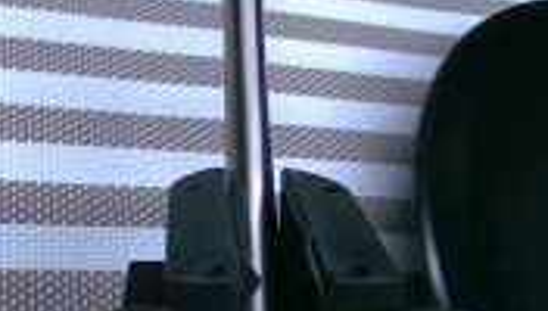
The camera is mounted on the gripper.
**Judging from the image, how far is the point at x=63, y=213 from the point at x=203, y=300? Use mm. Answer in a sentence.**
It's about 86 millimetres.

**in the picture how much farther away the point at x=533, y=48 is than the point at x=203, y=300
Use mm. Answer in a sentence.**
The point at x=533, y=48 sits 140 millimetres further back.

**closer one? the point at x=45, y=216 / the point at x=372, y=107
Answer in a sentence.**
That's the point at x=45, y=216.

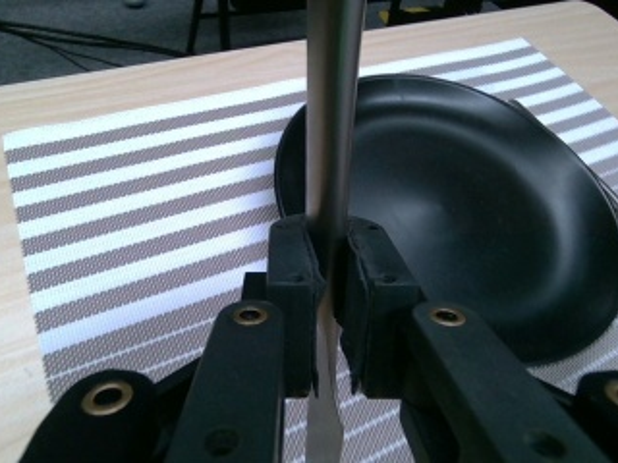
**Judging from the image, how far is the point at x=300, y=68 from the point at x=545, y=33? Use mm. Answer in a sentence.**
It's about 267 millimetres.

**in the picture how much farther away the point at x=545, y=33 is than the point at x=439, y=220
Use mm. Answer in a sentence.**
The point at x=545, y=33 sits 164 millimetres further back.

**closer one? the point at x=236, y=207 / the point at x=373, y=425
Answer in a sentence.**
That's the point at x=373, y=425.

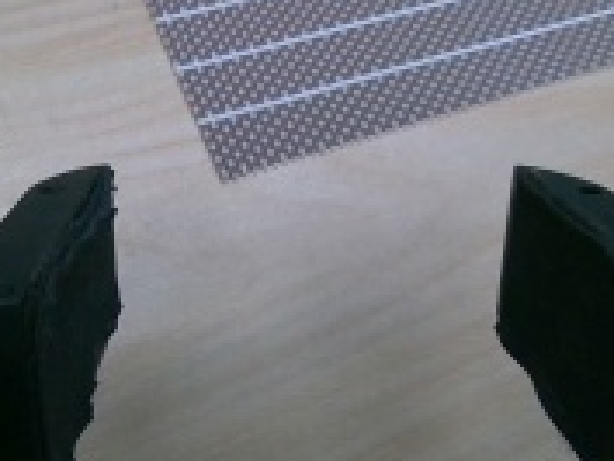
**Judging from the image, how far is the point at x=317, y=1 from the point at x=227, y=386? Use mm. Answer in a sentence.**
It's about 80 millimetres.

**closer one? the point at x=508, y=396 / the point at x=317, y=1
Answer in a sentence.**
That's the point at x=508, y=396.

